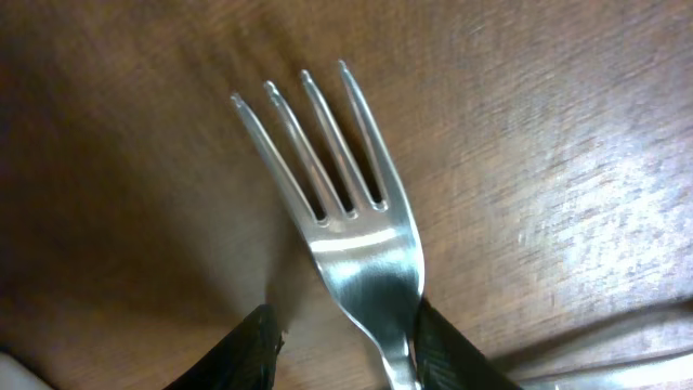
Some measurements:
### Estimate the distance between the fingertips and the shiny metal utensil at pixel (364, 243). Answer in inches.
1 in

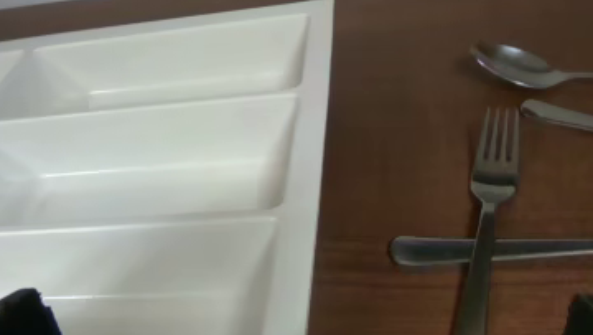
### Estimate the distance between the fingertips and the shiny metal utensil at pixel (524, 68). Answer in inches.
14 in

